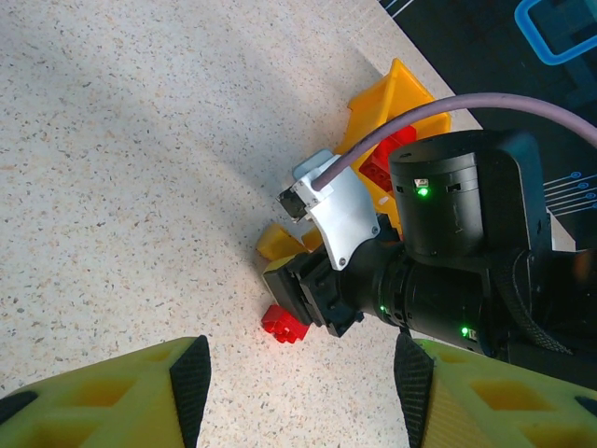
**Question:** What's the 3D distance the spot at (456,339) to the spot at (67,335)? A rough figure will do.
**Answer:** Roughly 255 millimeters in a straight line.

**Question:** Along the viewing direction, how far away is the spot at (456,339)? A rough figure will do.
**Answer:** I'd say 204 millimeters.

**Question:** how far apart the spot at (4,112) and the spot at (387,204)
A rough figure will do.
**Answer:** Straight line: 366 millimeters.

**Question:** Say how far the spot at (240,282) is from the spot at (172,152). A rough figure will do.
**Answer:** Just about 134 millimeters.

